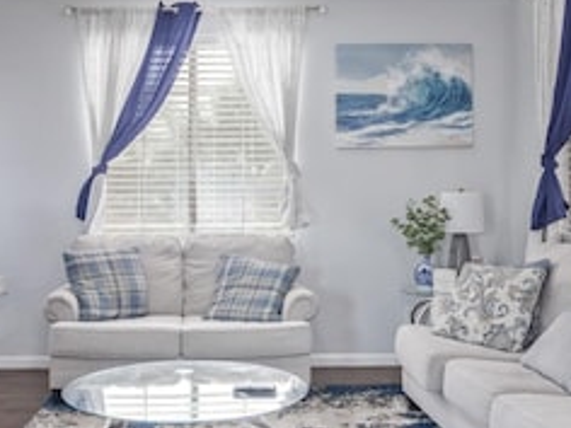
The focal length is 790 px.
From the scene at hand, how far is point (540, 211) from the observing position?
16.6 feet

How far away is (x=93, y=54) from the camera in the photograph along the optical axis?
18.2 feet

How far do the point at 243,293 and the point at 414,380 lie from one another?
126 cm

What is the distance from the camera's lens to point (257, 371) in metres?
3.73

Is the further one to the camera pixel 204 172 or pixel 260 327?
pixel 204 172

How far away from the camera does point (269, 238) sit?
5535mm

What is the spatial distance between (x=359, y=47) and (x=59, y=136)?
7.40 feet

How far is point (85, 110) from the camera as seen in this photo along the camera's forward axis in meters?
5.58

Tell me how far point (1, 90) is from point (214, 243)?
1.90 m

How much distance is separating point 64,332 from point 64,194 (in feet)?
4.38

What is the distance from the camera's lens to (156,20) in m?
5.58

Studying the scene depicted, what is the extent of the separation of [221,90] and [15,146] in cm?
154

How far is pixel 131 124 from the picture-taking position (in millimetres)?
5538

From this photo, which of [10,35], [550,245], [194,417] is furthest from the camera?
[10,35]

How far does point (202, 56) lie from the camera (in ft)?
18.8

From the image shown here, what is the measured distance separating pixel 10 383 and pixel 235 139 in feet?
7.50

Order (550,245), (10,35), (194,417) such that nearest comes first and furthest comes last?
(194,417) → (550,245) → (10,35)

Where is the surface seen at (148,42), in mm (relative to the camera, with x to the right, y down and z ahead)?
(-988, -1232, 5587)

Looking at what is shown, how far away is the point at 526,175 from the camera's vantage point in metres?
5.57

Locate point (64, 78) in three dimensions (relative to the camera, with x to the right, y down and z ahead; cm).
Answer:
(-161, -98, 559)

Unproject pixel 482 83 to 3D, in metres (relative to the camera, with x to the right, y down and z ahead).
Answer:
(1.40, -0.95, 5.86)

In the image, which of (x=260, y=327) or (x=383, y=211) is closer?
(x=260, y=327)
